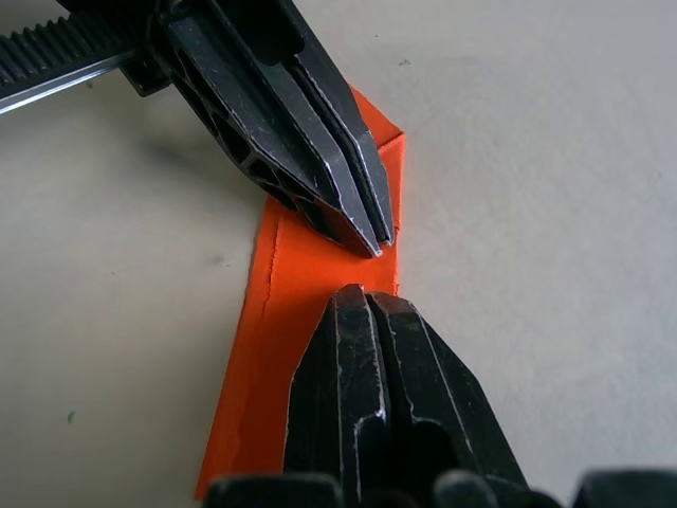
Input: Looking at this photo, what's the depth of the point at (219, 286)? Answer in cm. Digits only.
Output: 11.3
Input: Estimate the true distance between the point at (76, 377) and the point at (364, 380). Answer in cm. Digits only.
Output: 7.8
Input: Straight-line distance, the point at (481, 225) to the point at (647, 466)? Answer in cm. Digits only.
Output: 7.3
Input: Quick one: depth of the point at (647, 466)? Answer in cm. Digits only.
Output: 9.9
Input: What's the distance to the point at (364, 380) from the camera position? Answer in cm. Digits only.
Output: 6.2
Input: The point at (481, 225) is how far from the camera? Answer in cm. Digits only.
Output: 12.6
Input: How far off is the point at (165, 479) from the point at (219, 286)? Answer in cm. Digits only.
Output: 4.7
